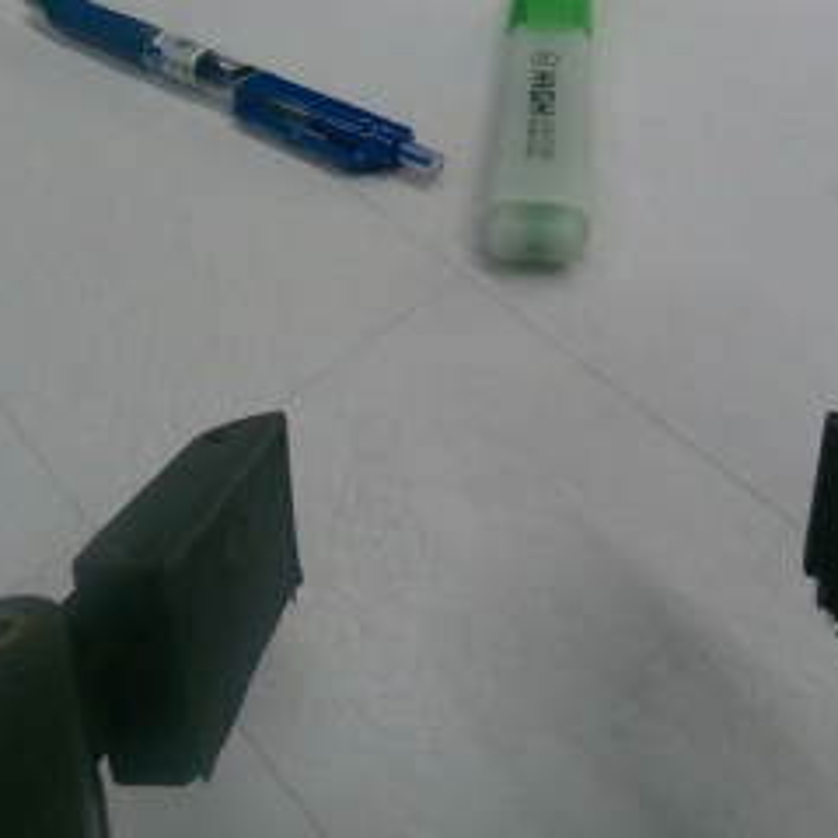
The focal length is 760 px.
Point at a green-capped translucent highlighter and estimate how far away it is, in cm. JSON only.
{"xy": [539, 186], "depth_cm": 16.8}
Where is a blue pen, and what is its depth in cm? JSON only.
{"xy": [329, 130], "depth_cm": 19.0}
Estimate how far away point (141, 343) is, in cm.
16.2
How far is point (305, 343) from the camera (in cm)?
16.2
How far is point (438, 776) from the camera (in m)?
0.117
